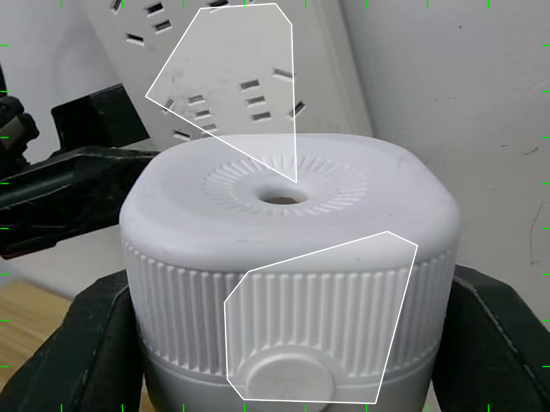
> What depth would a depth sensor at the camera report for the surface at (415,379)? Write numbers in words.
three inches
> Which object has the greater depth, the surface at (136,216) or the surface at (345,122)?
the surface at (345,122)
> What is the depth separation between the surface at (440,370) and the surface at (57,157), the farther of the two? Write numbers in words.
three inches
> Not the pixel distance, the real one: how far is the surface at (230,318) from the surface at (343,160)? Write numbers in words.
two inches
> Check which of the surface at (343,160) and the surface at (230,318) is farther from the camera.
the surface at (343,160)
